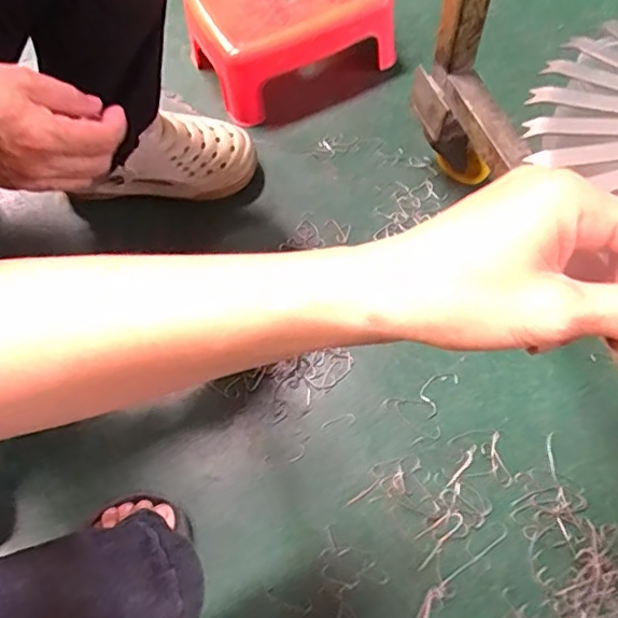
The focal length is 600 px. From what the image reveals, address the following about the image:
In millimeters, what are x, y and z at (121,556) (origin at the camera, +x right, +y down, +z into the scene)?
(-110, 145, 359)

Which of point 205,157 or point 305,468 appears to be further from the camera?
point 205,157

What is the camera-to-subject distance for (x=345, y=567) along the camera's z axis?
0.557 metres

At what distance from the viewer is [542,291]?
0.197 meters

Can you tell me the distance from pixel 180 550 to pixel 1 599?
0.150 metres

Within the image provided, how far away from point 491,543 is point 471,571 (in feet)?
0.104

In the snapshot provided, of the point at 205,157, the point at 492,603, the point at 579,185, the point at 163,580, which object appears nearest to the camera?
the point at 579,185

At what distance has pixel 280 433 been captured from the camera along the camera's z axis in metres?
0.608

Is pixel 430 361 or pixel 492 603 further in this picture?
pixel 430 361

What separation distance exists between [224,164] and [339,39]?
0.217 meters

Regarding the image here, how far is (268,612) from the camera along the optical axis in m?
0.546

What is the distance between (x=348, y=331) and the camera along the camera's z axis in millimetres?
214

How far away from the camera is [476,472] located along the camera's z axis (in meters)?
0.587

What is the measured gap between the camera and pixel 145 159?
66.1 centimetres

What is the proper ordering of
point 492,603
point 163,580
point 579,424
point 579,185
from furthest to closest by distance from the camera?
1. point 579,424
2. point 492,603
3. point 163,580
4. point 579,185

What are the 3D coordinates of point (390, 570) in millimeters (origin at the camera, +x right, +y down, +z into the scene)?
(74, 238, 553)

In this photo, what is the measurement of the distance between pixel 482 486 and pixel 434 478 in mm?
47

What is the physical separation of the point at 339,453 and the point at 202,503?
5.49 inches

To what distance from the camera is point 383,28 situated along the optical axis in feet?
2.465

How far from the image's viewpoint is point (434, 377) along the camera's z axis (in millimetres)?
626

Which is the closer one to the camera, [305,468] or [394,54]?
[305,468]

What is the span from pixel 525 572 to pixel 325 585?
0.598 ft

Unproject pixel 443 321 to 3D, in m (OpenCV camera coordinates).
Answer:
(0.046, 0.004, 0.204)
